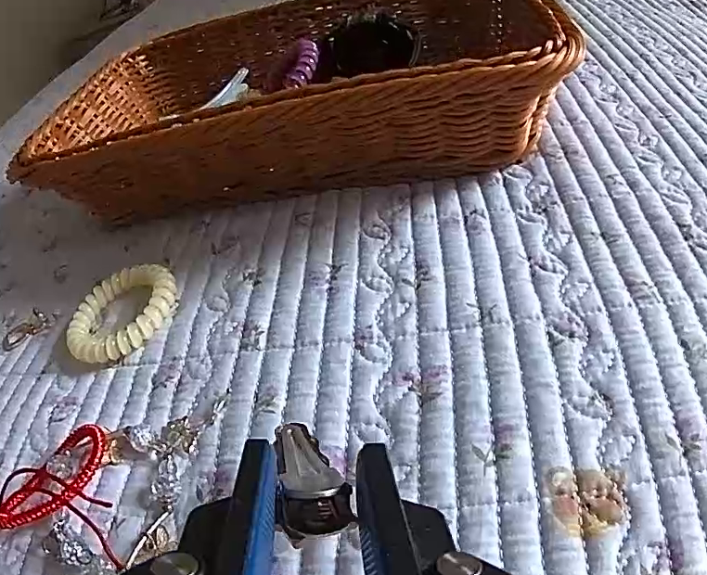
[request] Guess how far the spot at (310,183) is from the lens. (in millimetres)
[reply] I'd say 270 mm.
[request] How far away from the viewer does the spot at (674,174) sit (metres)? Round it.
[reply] The camera is 0.23 m from the spot at (674,174).
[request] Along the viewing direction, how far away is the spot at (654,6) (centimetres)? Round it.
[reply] I'd say 41 cm.
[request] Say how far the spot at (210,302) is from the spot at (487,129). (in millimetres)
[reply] About 137 mm, straight-line.
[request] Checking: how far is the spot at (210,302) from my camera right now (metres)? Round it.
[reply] Approximately 0.23 m.
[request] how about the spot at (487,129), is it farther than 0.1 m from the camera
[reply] yes
